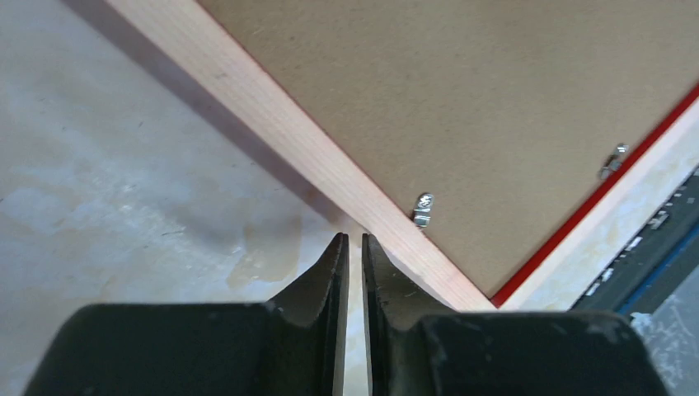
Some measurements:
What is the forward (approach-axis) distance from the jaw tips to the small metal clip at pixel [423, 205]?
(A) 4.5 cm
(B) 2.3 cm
(B)

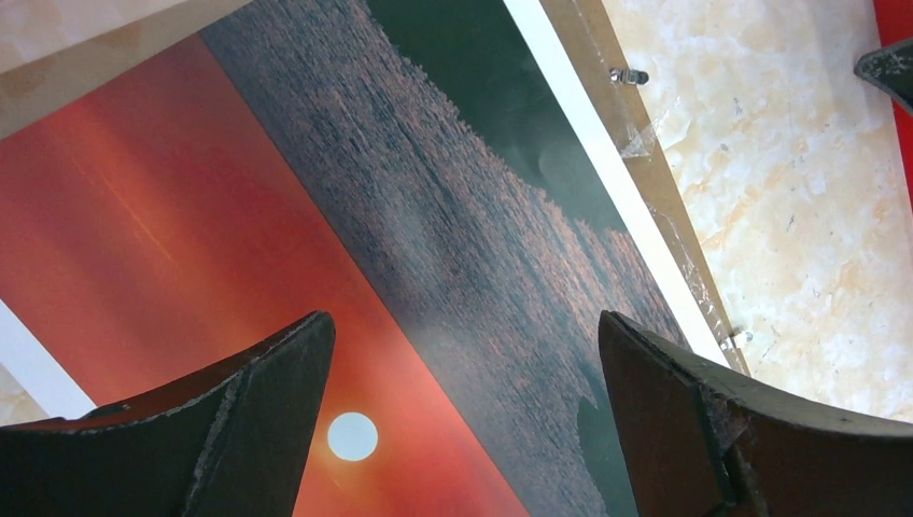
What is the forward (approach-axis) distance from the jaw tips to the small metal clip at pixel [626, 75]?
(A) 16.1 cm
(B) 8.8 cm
(A)

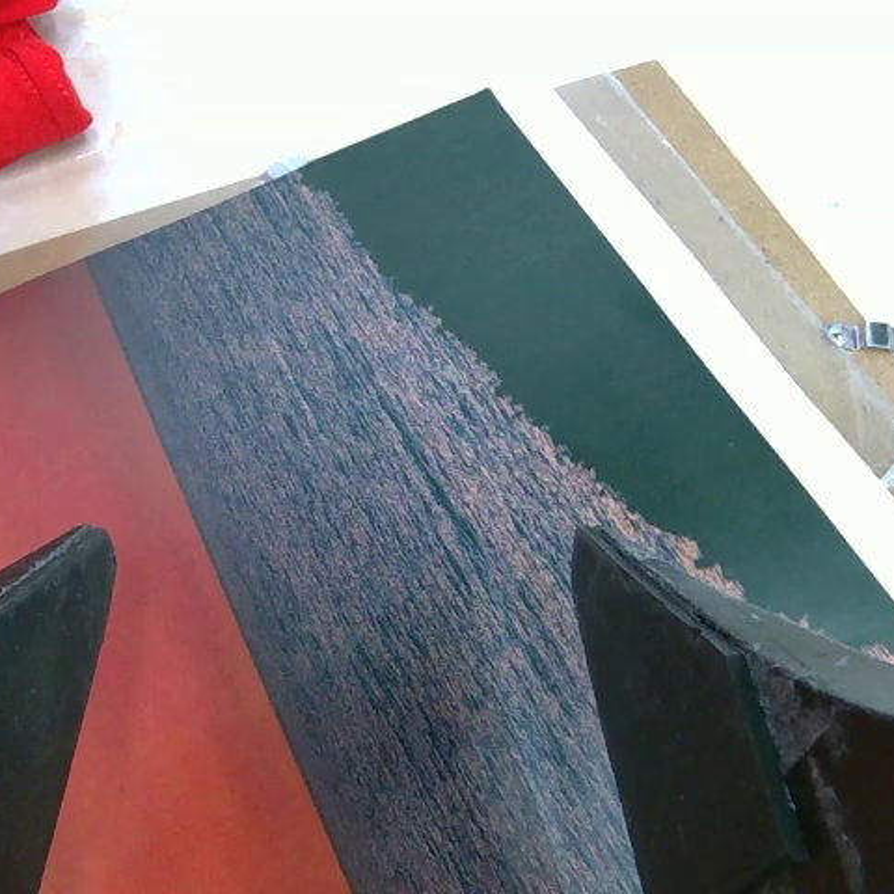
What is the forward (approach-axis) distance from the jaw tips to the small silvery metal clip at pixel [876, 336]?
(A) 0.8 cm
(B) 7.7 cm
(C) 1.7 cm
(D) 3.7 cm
(B)

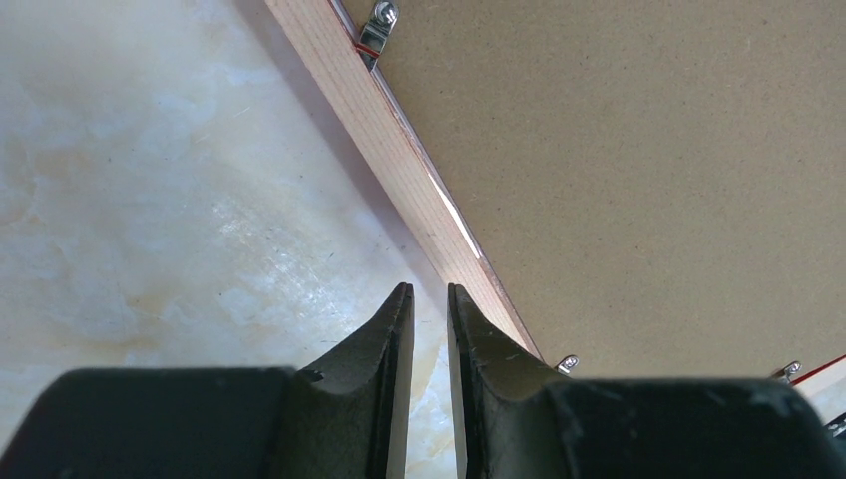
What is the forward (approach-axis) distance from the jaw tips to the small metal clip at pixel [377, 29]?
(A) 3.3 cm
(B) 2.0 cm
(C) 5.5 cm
(C)

